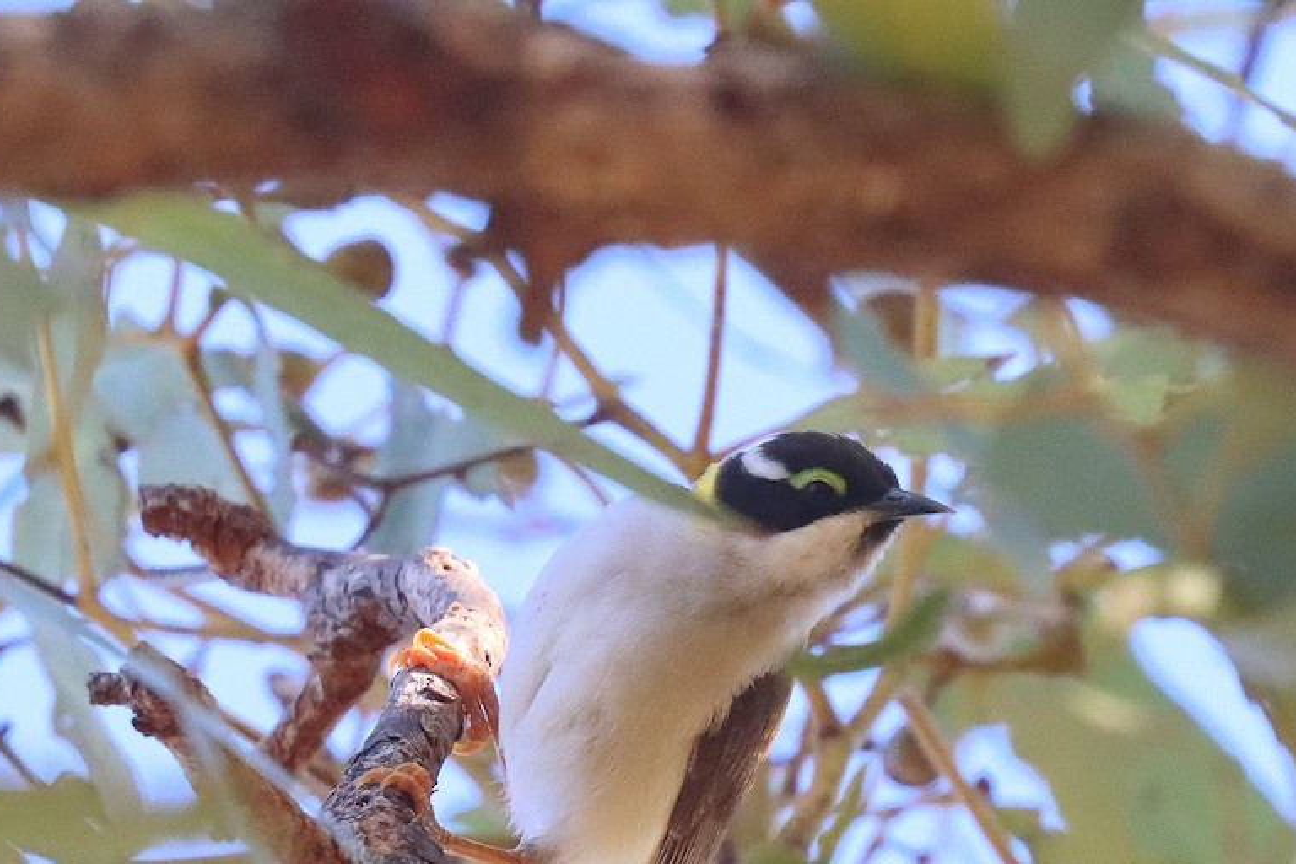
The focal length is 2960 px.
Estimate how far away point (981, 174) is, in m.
0.347
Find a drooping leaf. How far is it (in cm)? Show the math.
Position in the image: (365, 328)
Edge pixels: (117, 201), (694, 505)
Size in the image = sqrt((694 - 117)**2 + (505 - 201)**2) = 652 px
Real size ~ 8.7 cm
Depth = focal length * real size / size in the image = 2960 * 8.7 / 652 = 39.5 cm
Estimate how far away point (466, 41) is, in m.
0.343
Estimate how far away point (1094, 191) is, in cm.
34.6
